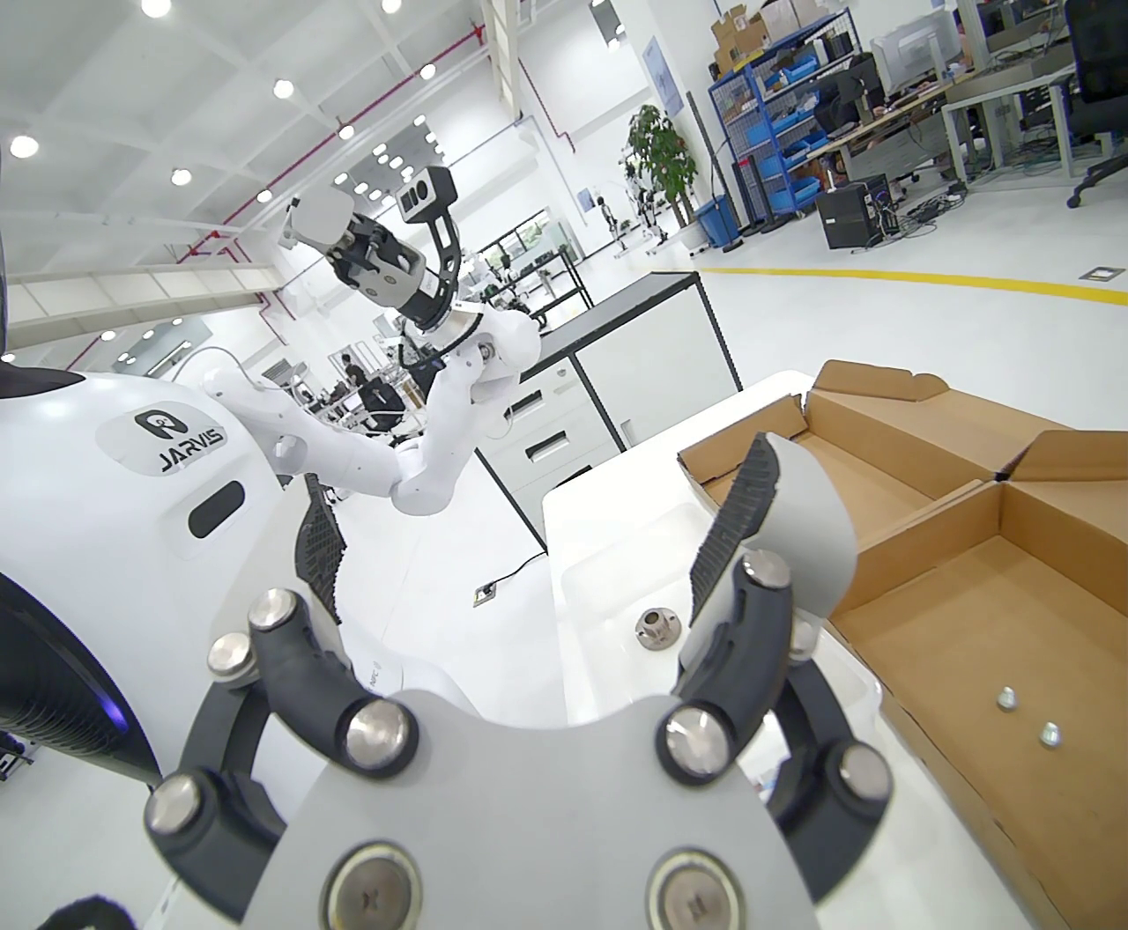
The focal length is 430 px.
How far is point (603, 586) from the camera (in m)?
0.590
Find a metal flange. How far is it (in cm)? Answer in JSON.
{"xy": [660, 627], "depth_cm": 49.7}
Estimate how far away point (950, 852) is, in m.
0.242
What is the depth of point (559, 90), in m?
5.459
